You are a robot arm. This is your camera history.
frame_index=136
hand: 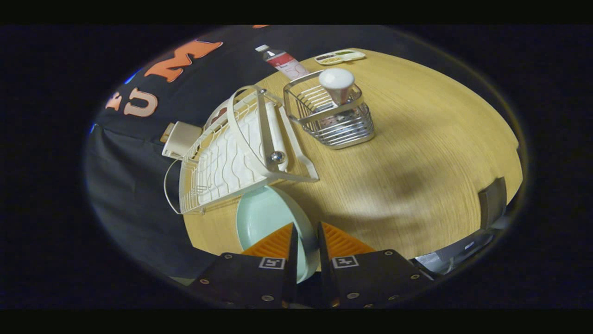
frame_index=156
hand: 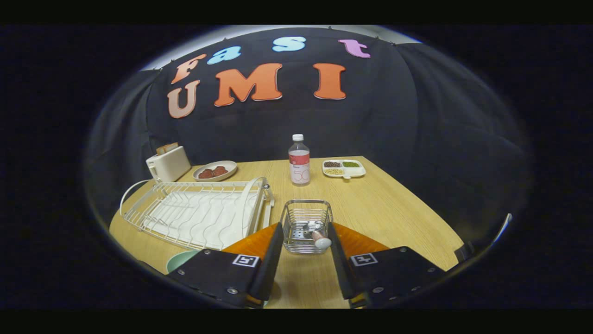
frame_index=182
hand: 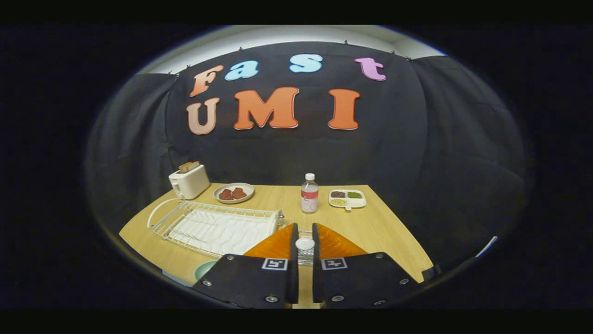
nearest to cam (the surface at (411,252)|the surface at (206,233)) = surface at (411,252)
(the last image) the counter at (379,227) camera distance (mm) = 435
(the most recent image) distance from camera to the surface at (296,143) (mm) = 709
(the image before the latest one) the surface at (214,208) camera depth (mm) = 338
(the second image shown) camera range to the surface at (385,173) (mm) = 515
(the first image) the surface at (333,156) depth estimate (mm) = 205
